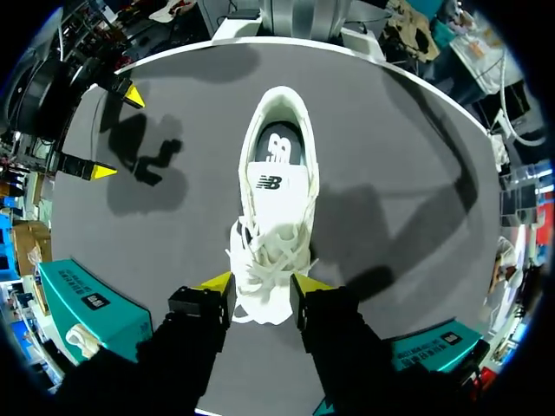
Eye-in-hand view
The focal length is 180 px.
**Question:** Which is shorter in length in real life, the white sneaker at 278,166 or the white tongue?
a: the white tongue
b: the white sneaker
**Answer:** a

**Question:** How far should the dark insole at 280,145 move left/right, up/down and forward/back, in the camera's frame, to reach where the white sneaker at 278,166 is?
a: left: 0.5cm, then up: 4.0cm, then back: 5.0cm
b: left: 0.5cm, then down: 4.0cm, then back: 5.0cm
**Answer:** b

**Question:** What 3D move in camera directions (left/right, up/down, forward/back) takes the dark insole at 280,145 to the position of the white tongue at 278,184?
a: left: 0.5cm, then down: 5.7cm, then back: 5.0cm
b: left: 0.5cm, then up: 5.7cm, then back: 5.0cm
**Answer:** a

